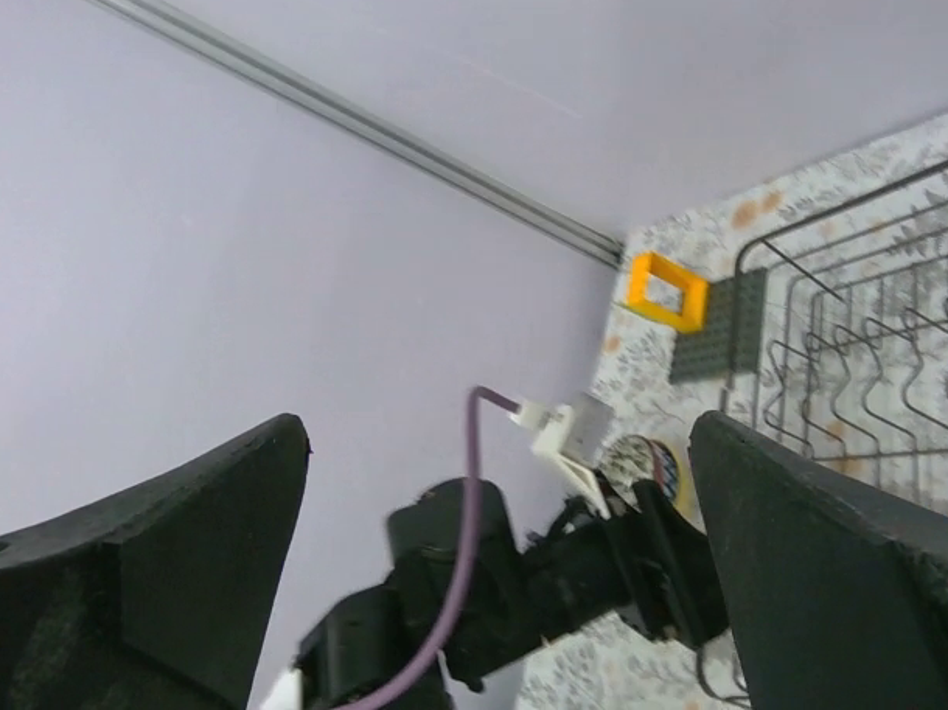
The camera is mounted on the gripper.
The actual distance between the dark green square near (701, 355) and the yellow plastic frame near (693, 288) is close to 8.7 cm.
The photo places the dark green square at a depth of 80.1 cm.
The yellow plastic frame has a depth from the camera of 83.0 cm.
